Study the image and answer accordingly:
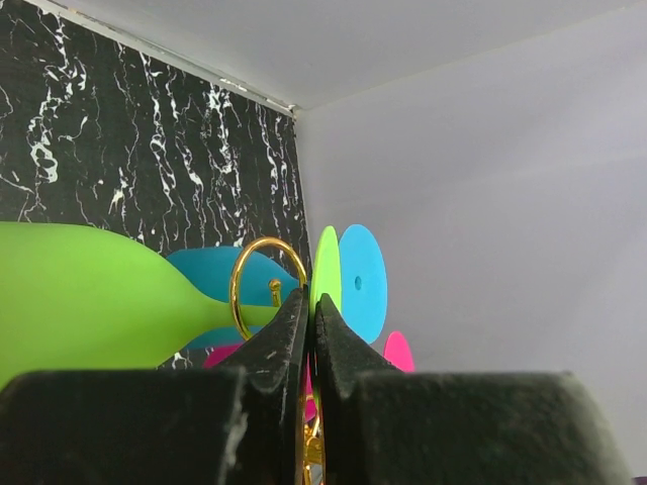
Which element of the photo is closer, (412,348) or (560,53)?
(560,53)

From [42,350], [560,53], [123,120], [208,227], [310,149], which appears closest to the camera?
[42,350]

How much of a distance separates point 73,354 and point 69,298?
21mm

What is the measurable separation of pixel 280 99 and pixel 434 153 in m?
0.348

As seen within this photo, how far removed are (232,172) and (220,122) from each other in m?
0.087

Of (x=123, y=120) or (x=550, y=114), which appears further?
(x=550, y=114)

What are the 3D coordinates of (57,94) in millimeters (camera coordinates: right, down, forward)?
(-293, -170, 442)

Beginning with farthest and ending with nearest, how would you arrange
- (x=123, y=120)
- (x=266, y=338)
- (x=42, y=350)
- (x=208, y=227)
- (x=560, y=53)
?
(x=560, y=53) → (x=208, y=227) → (x=123, y=120) → (x=42, y=350) → (x=266, y=338)

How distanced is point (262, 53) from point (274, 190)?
251 mm

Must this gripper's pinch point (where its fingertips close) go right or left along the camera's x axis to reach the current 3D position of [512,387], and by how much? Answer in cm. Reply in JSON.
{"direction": "right", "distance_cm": 1.8}

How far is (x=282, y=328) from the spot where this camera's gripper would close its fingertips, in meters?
0.049

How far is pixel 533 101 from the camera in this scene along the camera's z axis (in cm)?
70.5

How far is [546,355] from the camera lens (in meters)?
0.692

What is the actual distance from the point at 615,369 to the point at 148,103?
83.3 centimetres

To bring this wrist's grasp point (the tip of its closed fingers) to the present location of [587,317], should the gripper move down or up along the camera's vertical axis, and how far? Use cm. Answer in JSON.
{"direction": "down", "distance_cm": 10.3}

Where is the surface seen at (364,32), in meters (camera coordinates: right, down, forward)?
(0.080, -0.353, 0.653)

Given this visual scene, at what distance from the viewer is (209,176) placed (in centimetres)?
63.8

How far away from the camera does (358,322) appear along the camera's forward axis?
24.4 cm

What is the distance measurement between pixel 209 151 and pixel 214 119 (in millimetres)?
63

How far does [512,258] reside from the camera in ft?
2.365

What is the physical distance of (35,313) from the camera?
0.145 m

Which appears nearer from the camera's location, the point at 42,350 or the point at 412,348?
the point at 42,350

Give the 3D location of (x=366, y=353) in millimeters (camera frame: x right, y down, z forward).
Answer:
(11, 23, 85)

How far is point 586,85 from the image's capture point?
663 millimetres

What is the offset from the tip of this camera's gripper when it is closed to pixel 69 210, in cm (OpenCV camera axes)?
(-27.3, -5.7, 28.7)

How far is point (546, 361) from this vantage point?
2.272ft

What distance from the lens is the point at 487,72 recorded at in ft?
2.450
